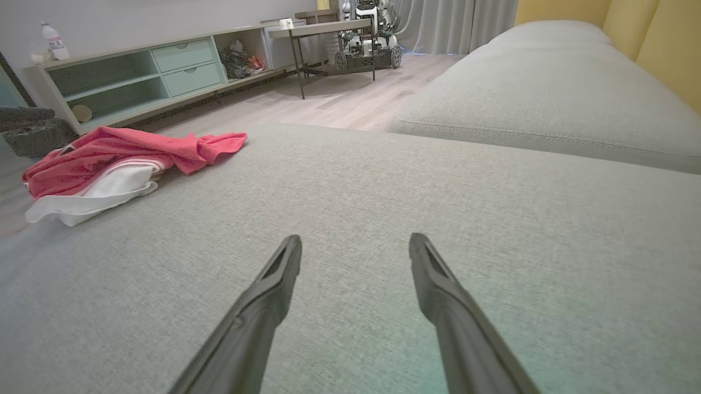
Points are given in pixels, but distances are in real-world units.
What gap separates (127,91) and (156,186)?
1.97m

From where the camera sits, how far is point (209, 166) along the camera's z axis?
341 millimetres

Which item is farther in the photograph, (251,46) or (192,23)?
(251,46)

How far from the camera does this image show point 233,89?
247.2 cm

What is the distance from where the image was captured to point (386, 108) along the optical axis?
1.65m

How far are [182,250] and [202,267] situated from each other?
0.03 m

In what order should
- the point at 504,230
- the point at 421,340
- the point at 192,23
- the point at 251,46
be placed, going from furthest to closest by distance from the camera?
1. the point at 251,46
2. the point at 192,23
3. the point at 504,230
4. the point at 421,340

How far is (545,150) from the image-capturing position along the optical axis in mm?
430

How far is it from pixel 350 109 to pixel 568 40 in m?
1.10

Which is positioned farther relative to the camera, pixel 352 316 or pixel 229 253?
pixel 229 253

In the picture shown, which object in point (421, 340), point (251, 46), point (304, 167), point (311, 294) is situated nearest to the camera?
point (421, 340)

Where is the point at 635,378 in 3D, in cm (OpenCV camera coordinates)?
(12.0, 7.7, 10.7)

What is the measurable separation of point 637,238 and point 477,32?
341.9 cm

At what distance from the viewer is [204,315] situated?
165 mm

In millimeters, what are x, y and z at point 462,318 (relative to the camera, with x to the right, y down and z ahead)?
(29, 32, 71)

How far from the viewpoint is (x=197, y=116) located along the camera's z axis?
6.472 feet

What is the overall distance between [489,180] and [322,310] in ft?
0.60

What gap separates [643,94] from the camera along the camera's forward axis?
0.47m

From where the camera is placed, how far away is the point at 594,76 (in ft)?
1.79

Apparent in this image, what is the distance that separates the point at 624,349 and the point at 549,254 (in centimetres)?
5.9

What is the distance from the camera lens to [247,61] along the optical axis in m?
2.27

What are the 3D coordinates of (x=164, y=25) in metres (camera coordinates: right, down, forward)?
(-1.311, -1.204, 1.863)
